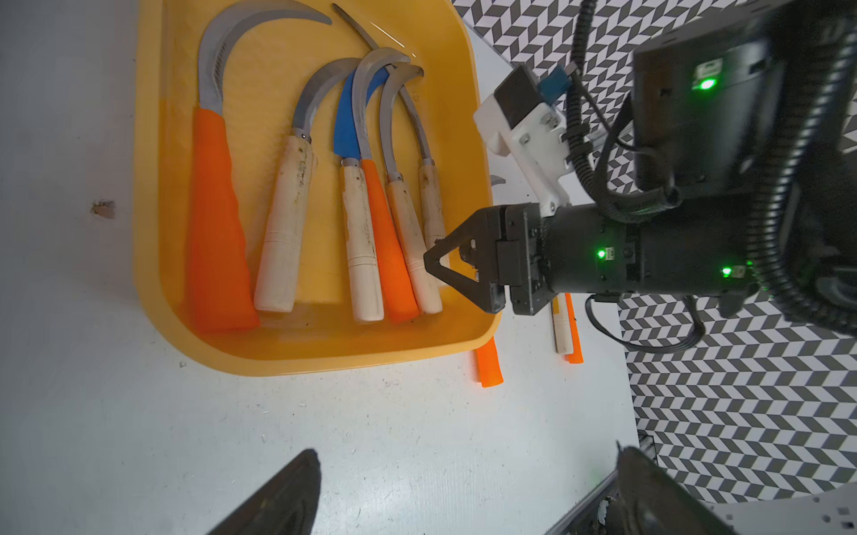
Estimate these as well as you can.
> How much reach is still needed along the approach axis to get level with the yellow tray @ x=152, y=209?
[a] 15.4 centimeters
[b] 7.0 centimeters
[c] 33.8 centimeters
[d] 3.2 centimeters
b
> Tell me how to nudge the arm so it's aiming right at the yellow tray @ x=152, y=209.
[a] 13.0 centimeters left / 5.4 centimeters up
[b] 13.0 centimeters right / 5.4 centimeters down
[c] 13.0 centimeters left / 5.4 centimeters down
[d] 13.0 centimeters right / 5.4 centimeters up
a
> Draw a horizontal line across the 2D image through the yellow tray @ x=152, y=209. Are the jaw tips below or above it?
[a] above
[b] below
b
